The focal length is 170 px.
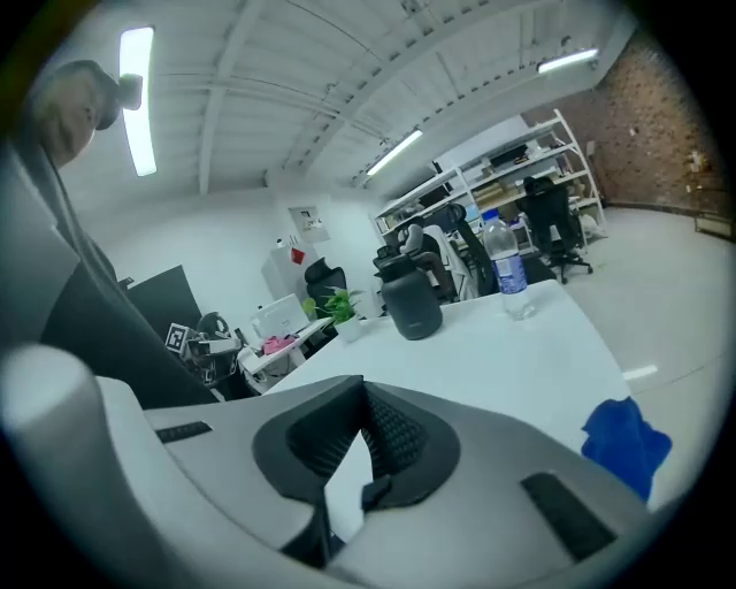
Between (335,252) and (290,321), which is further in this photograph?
(335,252)

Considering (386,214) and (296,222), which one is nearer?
(296,222)

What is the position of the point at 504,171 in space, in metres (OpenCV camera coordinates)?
(2.113, -1.807, 1.917)

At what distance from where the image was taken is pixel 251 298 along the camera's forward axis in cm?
185.3

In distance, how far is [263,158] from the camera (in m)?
1.829

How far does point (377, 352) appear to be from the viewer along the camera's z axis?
48.5 cm

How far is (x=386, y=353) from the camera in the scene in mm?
456

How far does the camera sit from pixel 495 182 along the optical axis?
2125mm

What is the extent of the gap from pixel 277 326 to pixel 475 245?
5.046 feet

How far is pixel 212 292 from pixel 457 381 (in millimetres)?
2278

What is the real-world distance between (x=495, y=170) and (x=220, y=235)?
4.079m

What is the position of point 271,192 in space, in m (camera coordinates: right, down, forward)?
(-1.384, -1.450, 2.198)

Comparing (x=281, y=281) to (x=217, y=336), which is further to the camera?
(x=281, y=281)

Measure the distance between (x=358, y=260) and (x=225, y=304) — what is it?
2.161 metres

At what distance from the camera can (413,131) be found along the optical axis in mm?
1939

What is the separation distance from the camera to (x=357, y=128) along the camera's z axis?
2.062 m

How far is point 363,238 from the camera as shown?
3.362 metres

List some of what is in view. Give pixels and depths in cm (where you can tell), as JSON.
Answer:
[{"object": "blue cloth", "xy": [623, 445]}, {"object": "white table", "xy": [506, 344], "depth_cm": 26.8}]
